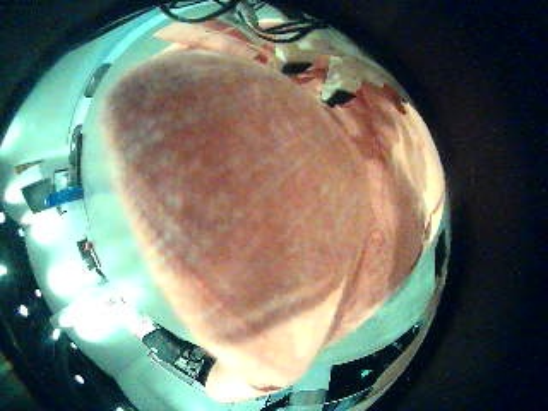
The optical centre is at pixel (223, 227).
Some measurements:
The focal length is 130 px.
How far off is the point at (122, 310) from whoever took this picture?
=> 181.4 centimeters.
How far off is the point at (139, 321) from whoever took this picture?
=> 153.4 centimeters.
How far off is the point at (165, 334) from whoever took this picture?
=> 93.1 centimeters.
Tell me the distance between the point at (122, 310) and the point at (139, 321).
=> 71.3 centimeters.
